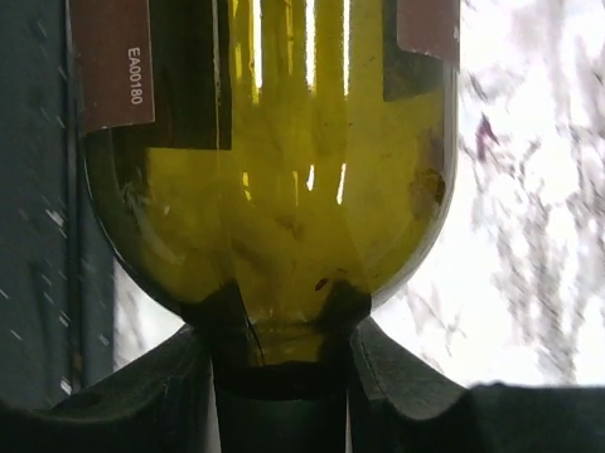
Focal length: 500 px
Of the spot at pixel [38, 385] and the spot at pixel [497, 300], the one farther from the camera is the spot at pixel [497, 300].
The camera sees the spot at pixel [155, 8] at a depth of nine centimetres.
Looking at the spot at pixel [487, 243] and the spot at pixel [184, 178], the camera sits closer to the spot at pixel [184, 178].
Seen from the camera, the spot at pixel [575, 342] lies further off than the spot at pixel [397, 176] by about twenty-two centimetres.
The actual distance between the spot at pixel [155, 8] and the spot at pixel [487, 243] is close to twenty-six centimetres.
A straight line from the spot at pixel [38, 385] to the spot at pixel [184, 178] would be twenty-two centimetres long.
